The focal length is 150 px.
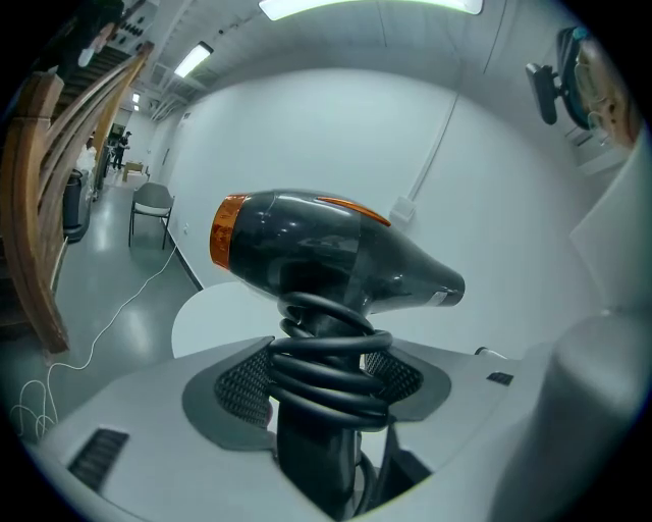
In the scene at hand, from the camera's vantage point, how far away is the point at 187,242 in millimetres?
1331

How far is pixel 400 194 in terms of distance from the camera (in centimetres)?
60.9

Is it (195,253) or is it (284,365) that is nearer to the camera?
(284,365)

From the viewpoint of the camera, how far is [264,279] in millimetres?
95

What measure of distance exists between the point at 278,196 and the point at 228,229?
0.130 ft

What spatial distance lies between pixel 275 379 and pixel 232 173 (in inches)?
54.28

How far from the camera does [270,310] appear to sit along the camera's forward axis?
551 mm

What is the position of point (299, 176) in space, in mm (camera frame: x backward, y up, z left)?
(-787, 468, 149)

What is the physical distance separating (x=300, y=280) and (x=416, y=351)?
3.20 inches

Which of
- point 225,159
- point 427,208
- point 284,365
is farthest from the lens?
point 225,159

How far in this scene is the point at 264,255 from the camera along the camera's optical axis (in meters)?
0.09

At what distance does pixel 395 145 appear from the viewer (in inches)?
23.33

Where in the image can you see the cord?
(329, 368)

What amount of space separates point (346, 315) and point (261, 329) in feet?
1.51

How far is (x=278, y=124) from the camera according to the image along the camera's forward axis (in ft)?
2.71

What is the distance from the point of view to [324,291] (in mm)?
97

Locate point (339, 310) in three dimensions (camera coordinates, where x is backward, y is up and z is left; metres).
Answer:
(-0.090, -0.030, -0.008)
